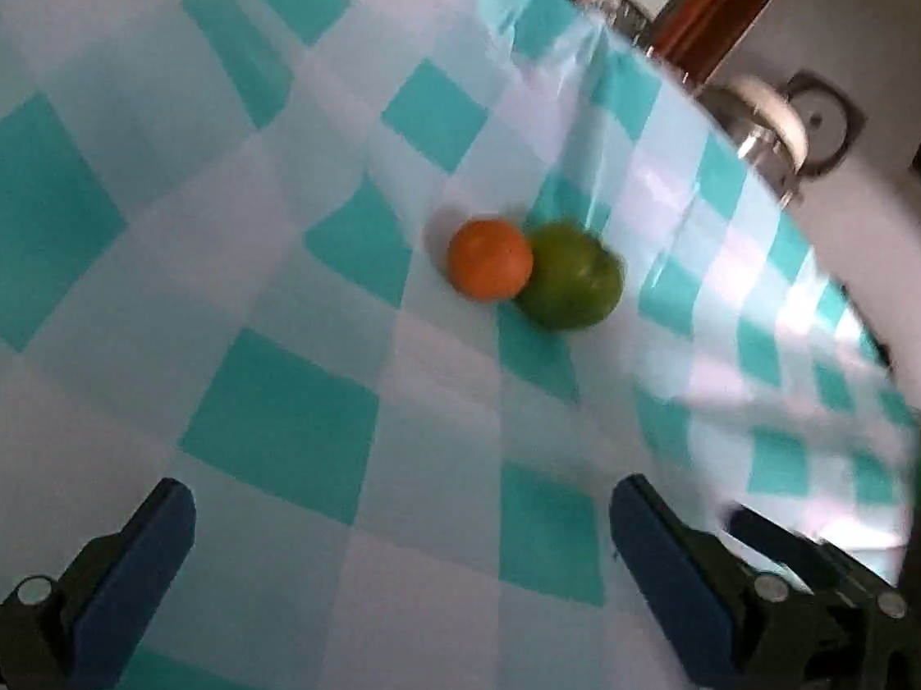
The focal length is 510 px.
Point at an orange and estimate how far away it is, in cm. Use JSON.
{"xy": [490, 258], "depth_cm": 25.2}
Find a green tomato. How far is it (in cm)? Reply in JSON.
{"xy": [577, 281], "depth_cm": 26.4}
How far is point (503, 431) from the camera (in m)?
0.215
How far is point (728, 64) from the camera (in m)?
1.135
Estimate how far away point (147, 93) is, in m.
0.128
